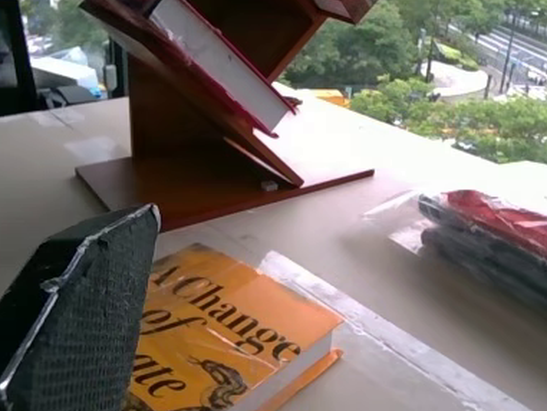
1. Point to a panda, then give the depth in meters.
No panda in view, so I can't say.
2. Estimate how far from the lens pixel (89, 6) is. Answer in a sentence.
It's 0.467 m away.
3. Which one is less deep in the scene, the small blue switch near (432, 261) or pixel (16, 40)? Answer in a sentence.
I can't see the small blue switch here.
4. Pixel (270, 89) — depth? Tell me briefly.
Around 0.429 m.
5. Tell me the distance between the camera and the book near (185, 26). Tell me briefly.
Roughly 0.370 m.
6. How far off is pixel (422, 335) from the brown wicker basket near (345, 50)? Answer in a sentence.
This photo doesn't show any brown wicker basket.
